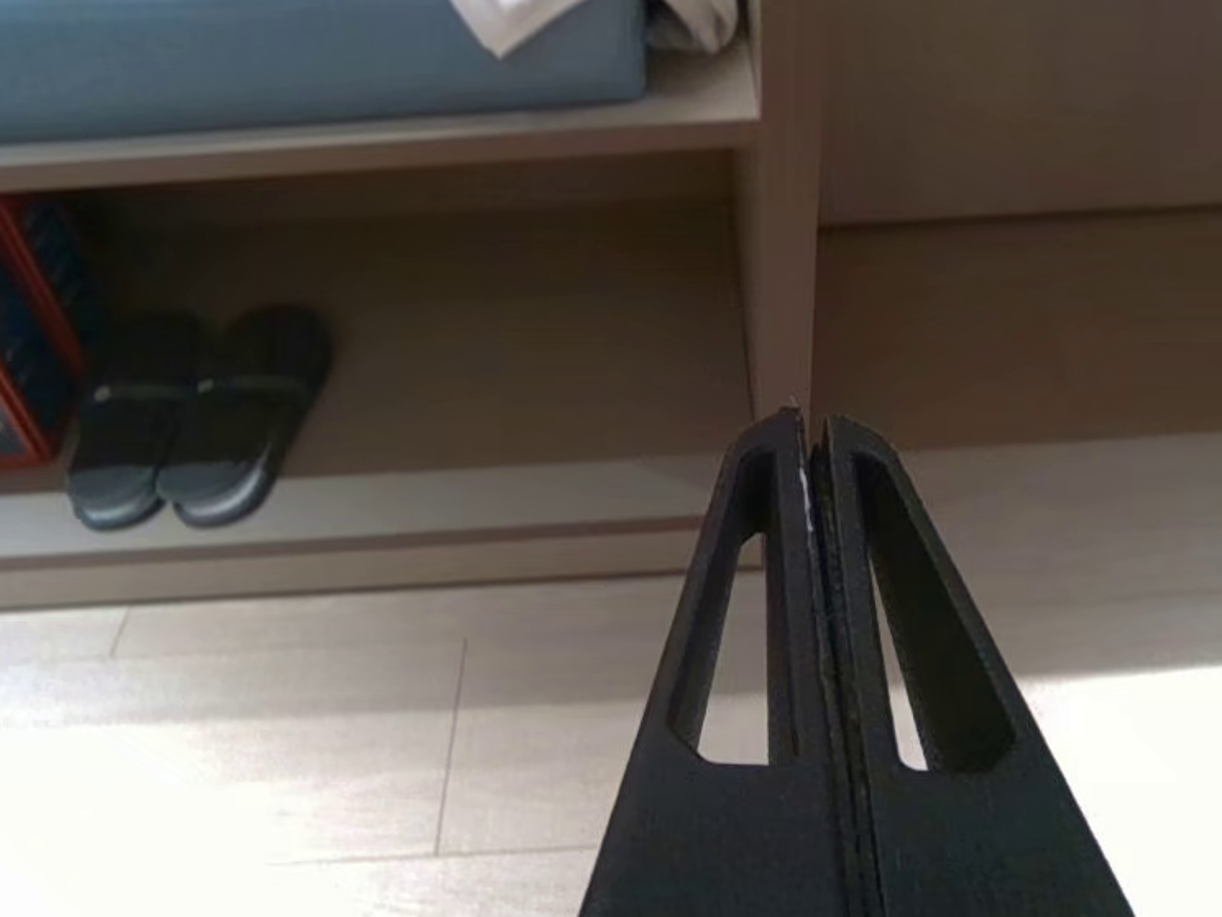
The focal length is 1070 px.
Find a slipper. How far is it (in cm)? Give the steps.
Position in the image: (270, 359)
Endpoints: (196, 391), (293, 440)
Size in pixels = √((293 - 196)² + (440 - 391)²) = 109 px
Physical size ≈ 10.3 cm
Distance from the camera = focal length · physical size / size in pixels = 1070 · 10.3 / 109 = 101.1 cm
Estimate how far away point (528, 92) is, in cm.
65.5
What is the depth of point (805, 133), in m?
0.67
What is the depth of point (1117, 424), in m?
1.06
